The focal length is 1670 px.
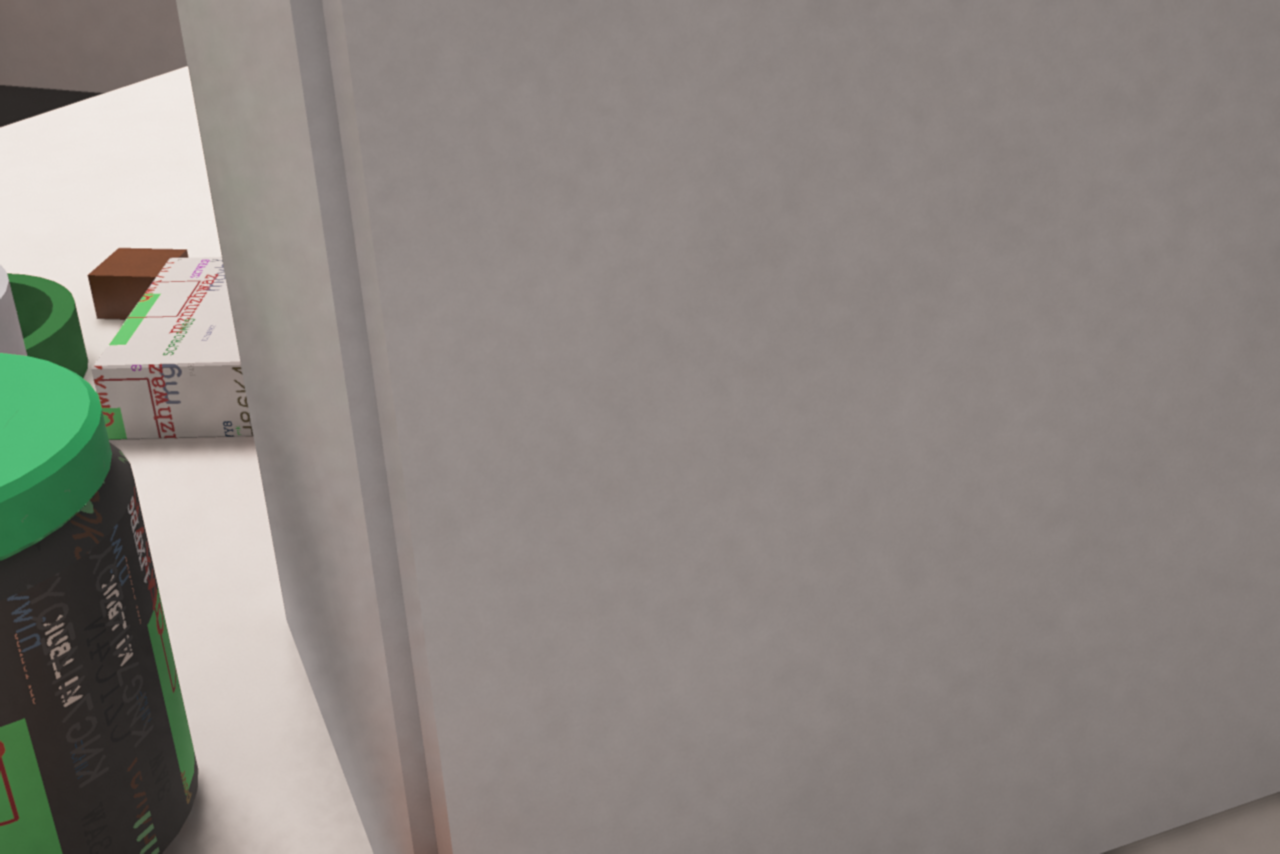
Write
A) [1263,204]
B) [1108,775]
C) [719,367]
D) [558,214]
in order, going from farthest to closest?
[1108,775] → [1263,204] → [719,367] → [558,214]

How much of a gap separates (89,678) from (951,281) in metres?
0.192

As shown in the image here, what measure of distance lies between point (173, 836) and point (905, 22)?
24.4cm

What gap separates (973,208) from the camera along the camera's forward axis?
0.908 feet

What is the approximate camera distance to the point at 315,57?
0.240m

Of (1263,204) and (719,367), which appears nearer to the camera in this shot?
(719,367)

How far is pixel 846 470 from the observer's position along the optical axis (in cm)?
29.1

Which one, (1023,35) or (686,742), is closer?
(1023,35)

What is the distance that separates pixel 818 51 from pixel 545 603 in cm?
10.0

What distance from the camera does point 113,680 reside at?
34.8 cm

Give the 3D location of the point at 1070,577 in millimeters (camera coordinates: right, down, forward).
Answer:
(83, 29, 323)

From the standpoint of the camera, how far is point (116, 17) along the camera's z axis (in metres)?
3.892

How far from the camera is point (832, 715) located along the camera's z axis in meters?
0.315

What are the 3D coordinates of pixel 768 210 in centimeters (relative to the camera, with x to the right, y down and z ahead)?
(2.0, -3.4, 26.2)

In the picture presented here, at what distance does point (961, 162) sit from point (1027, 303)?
0.104 feet

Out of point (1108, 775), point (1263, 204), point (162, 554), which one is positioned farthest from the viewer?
point (162, 554)

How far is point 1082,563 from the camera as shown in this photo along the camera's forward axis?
1.059 ft

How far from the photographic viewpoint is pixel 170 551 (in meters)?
0.497

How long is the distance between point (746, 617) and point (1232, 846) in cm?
14.5

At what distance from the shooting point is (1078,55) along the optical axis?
10.68 inches

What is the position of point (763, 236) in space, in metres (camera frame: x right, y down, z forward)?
(0.020, -0.030, 0.264)

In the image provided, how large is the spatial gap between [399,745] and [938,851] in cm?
11.8
